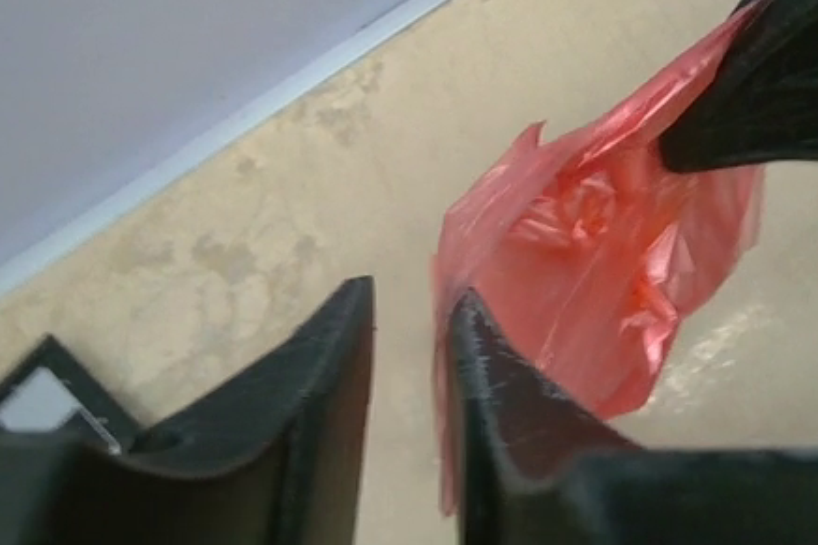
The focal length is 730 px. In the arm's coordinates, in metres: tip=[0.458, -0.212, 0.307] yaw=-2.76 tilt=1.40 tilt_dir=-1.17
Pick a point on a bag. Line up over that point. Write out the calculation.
Bag: at (588, 266)
Going straight down, the gripper lands at: (507, 502)
Gap right in the picture ≈ 0.038 m
Gap up in the picture ≈ 0.017 m
Picture right, in the arm's axes = (cos(yaw), sin(yaw)) = (cos(-2.76), sin(-2.76)) = (-0.928, -0.372)
Picture up, in the arm's axes = (-sin(yaw), cos(yaw)) = (0.372, -0.928)
Move = gap right · picture right + gap up · picture up = 0.038 · (-0.928, -0.372) + 0.017 · (0.372, -0.928) = (-0.029, -0.030) m
Goal = tip + move = (0.458, -0.212) + (-0.029, -0.030) = (0.429, -0.242) m
Length of the move = √((-0.029)² + (-0.030)²) = 0.042 m
Lined up already (within 0.02 m)? 0.042 ≥ 0.02, so no
